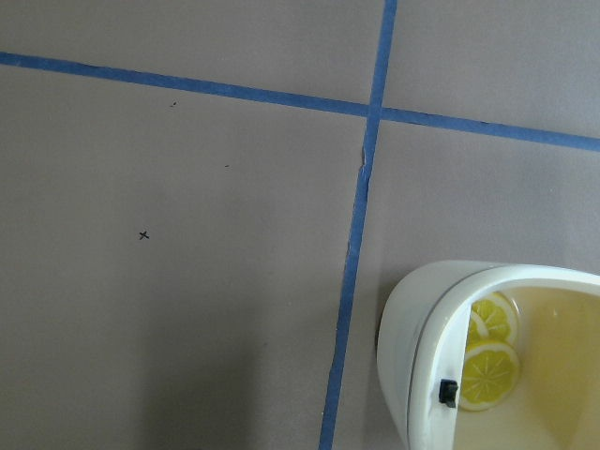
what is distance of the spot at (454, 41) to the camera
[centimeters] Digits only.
35.1
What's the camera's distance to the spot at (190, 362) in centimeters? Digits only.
34.3
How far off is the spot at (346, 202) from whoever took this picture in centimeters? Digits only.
34.7
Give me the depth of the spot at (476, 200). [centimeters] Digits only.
34.8
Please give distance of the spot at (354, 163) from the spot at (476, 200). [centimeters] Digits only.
10.2
